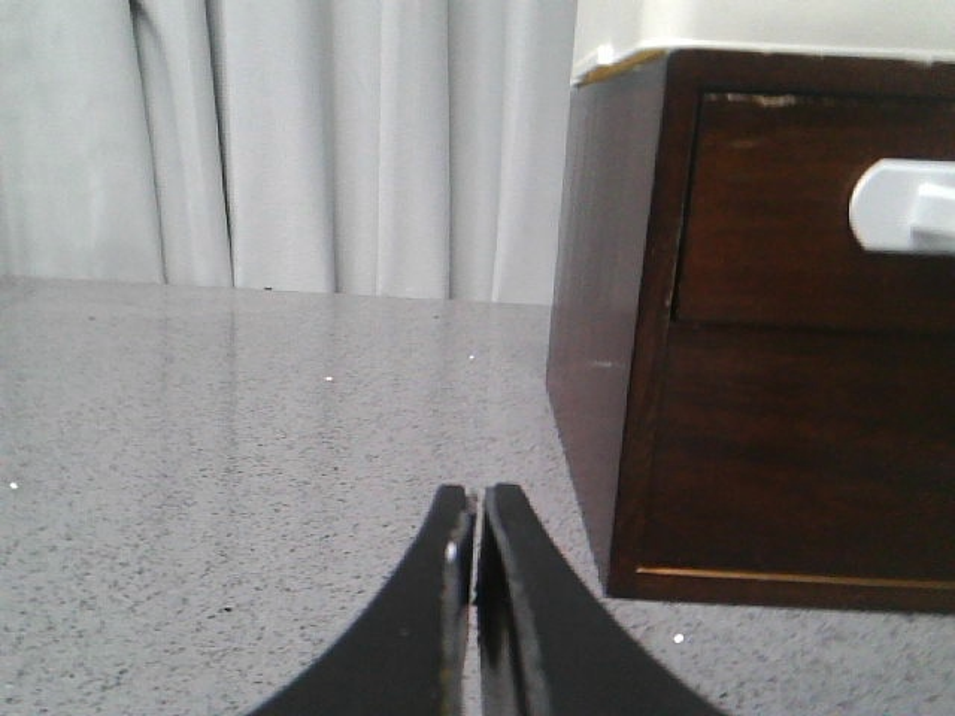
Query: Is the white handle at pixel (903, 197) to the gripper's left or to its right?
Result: right
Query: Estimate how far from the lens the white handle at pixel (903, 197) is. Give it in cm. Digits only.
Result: 25.8
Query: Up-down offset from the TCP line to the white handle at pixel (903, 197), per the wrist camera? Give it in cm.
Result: 2.4 up
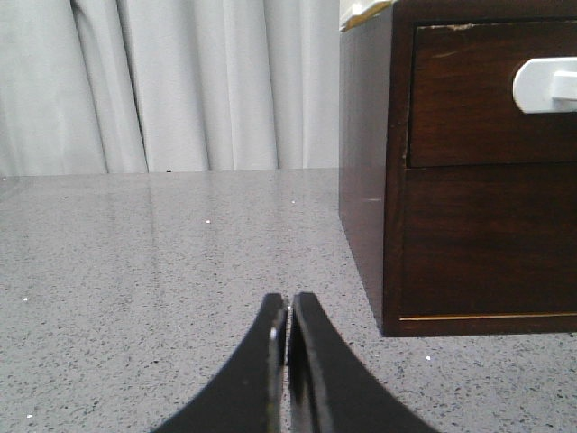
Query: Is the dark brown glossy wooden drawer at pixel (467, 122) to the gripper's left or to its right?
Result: right
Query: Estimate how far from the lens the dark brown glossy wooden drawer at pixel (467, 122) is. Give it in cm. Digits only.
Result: 26.0
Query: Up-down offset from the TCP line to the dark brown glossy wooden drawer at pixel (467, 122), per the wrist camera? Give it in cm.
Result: 2.2 up
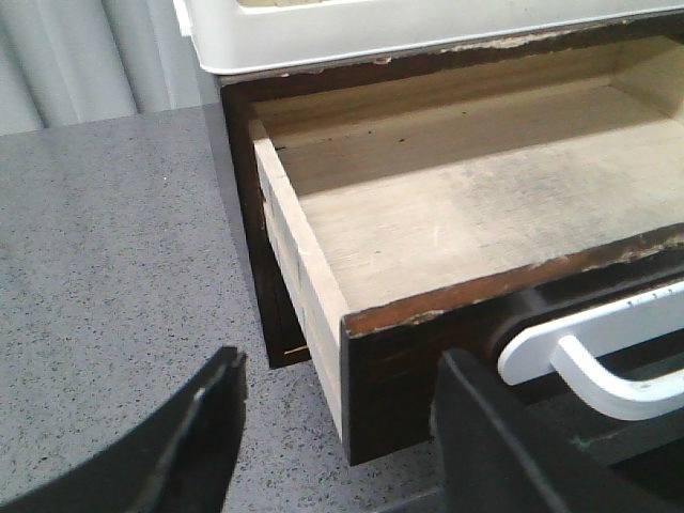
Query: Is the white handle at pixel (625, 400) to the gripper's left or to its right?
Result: right
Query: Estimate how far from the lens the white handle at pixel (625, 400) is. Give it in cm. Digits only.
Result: 16.6
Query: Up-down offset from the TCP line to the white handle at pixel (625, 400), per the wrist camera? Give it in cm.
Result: 3.4 down
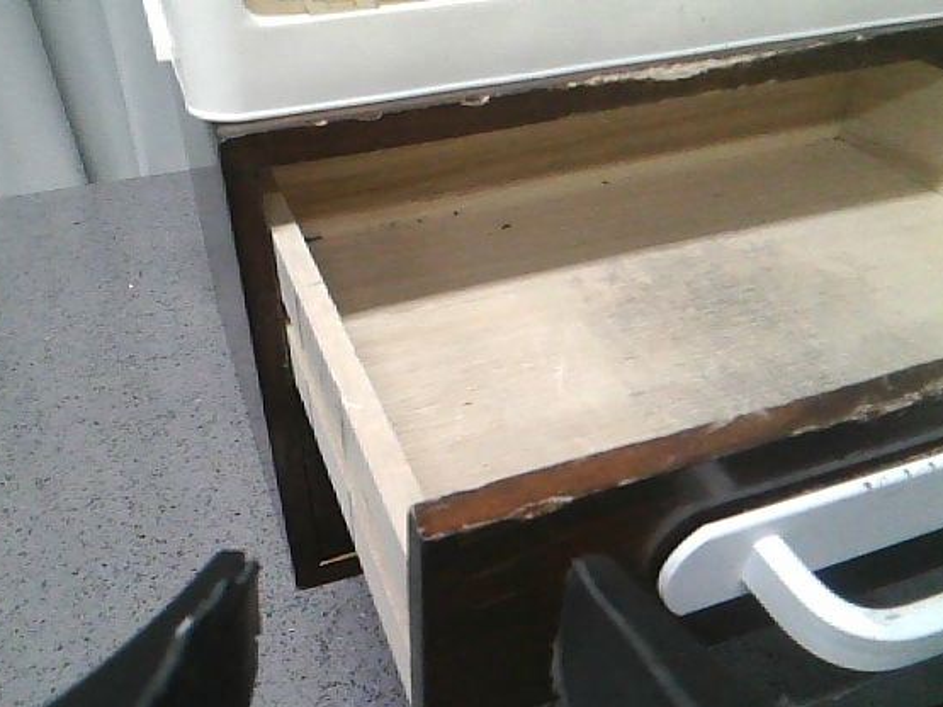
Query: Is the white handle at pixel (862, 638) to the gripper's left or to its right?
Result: right
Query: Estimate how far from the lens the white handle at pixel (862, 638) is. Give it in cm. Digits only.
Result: 16.6
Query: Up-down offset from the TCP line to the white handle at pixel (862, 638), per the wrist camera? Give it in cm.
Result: 3.5 down
